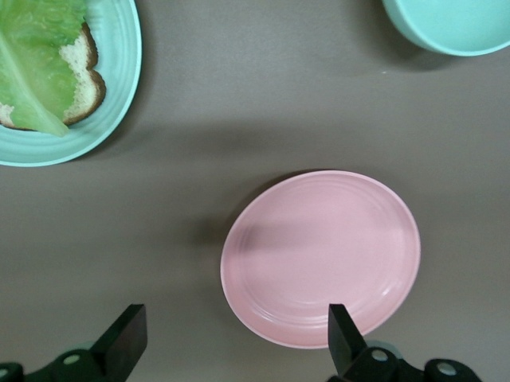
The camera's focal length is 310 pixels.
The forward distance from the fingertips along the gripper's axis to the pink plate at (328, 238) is 15.3 cm.
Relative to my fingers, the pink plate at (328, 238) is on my right.
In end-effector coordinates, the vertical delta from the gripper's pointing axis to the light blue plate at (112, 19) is 19.0 cm up.
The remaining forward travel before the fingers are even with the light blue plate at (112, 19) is 8.8 cm.
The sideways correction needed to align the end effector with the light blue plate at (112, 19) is 10.1 cm to the left.
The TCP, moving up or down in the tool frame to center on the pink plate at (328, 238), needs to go 0.4 cm up.
